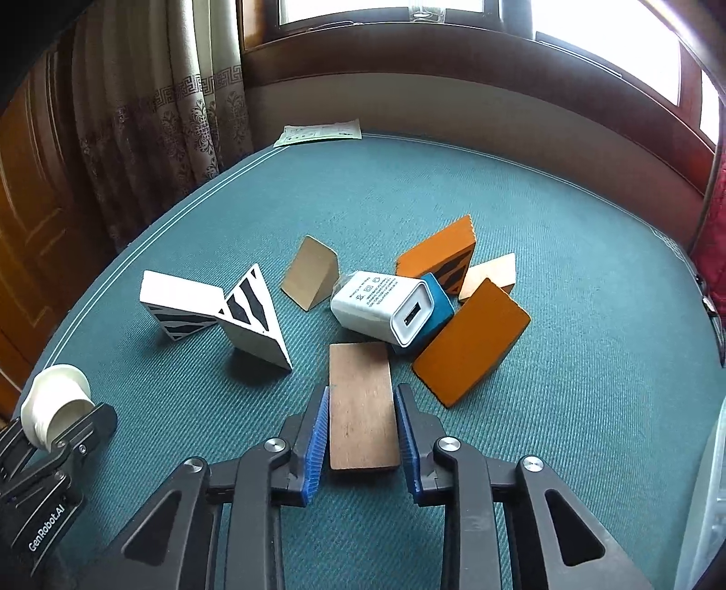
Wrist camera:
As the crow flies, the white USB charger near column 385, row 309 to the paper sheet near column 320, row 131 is 435 mm.
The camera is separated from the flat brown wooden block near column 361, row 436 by 106 mm.
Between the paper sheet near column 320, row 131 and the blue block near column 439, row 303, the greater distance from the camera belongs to the paper sheet.
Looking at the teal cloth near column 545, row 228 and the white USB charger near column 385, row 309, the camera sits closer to the white USB charger.
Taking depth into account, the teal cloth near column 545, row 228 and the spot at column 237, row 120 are 680 mm apart.
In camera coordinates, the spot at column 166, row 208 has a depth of 637 mm.
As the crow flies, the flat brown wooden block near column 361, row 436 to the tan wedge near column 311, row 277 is 96 mm.
